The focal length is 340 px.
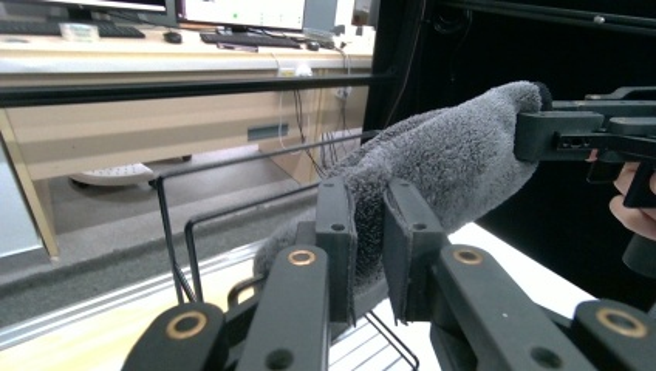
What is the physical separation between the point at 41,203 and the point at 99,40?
0.61 metres

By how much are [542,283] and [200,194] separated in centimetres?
159.1

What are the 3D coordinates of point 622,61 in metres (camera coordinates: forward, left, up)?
(0.997, -0.880, 0.373)

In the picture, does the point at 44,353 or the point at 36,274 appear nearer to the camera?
the point at 44,353

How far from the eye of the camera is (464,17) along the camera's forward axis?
4.466 feet

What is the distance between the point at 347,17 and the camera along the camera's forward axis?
4.23 metres

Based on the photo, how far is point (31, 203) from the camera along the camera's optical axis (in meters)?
1.14

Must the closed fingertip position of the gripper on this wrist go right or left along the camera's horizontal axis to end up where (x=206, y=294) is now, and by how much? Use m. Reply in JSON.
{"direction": "left", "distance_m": 0.182}

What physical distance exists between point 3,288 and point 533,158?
1574mm

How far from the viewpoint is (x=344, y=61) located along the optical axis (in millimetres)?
1659

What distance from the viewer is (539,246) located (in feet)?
4.11

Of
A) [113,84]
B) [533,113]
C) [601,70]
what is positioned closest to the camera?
[533,113]

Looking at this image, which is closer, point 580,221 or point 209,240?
point 580,221

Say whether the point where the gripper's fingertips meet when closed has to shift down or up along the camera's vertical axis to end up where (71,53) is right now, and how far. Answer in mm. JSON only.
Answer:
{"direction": "up", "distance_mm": 414}

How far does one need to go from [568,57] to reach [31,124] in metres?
1.76

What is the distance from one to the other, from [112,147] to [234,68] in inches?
21.45

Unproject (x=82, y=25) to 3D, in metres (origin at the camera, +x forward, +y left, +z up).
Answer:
(1.101, 0.813, 0.530)

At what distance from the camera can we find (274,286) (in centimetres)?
6.1

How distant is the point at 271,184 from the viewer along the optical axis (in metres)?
1.94

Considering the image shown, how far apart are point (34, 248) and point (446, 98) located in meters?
1.74

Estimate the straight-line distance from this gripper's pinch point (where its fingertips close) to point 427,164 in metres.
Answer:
0.04

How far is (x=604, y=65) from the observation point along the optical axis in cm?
103.5

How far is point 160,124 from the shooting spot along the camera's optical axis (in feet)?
4.28

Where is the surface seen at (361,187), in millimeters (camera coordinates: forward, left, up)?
(103, -10, -1)

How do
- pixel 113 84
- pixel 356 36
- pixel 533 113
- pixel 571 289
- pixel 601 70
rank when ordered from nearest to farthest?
pixel 533 113, pixel 571 289, pixel 113 84, pixel 601 70, pixel 356 36

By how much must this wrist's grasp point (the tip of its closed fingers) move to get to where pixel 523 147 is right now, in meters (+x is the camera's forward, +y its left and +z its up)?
(0.055, -0.089, 0.027)

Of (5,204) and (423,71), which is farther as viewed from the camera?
(423,71)
